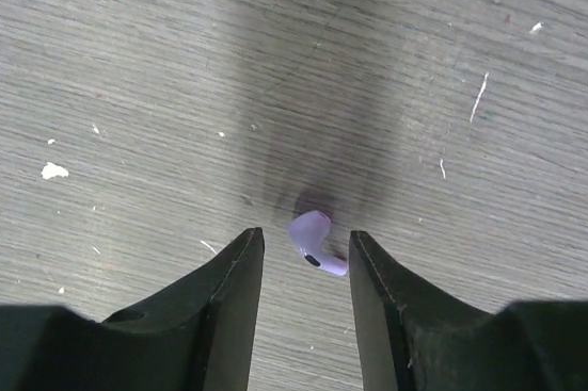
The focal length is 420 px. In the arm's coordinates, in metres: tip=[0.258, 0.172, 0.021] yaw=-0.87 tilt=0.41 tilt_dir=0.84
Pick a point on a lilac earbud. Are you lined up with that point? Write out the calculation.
Lilac earbud: pixel (308, 231)
Spot straight below the gripper: (307, 225)
Gap right in the picture ≈ 0.001 m
Gap up in the picture ≈ -0.003 m
Picture right, in the arm's axes = (cos(yaw), sin(yaw)) = (cos(-0.87), sin(-0.87)) = (0.645, -0.764)
Picture up, in the arm's axes = (-sin(yaw), cos(yaw)) = (0.764, 0.645)
Move = gap right × picture right + gap up × picture up = 0.001 × (0.645, -0.764) + (-0.003) × (0.764, 0.645) = (-0.002, -0.003) m
Target = tip + move = (0.258, 0.172) + (-0.002, -0.003) = (0.256, 0.169) m
Length of the move = √((-0.002)² + (-0.003)²) = 0.004 m
Lined up (within 0.02 m)? 0.004 < 0.02, so yes
